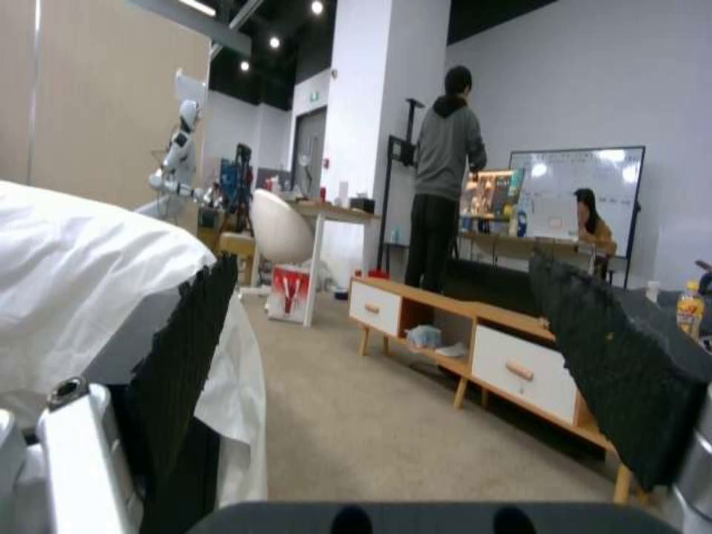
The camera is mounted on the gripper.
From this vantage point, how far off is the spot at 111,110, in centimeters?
311.7 centimeters
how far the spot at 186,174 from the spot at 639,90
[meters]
4.488 meters
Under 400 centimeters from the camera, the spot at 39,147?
Yep
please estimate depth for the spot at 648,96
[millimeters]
3595 millimeters
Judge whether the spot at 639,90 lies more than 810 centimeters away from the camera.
Nope
